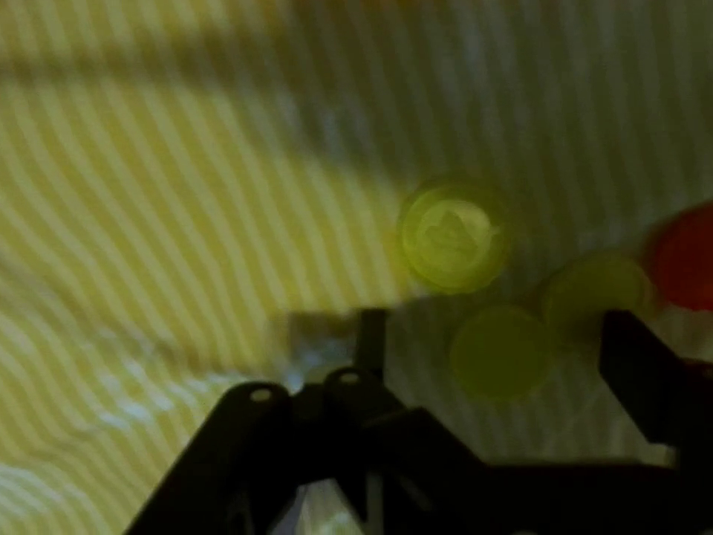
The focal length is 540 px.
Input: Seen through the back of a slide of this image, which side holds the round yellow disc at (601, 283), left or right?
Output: Left.
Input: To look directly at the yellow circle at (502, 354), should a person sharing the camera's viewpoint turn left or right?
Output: Right.
